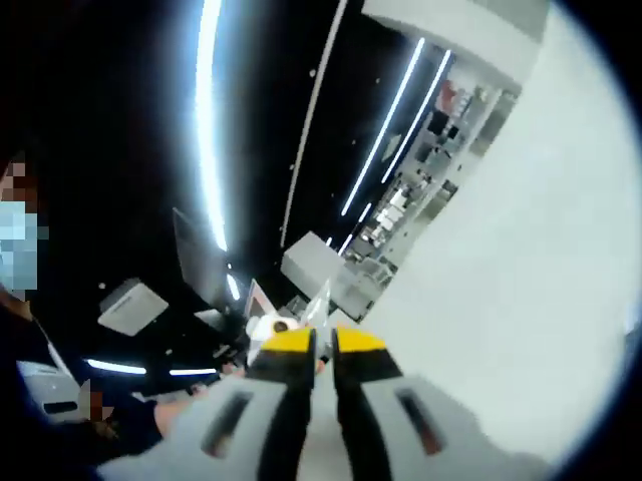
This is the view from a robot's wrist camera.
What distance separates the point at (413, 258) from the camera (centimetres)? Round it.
79 cm
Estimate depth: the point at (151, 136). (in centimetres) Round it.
127 cm
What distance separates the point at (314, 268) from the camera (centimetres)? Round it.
491 cm
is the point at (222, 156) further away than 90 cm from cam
yes
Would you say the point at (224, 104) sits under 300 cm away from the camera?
yes
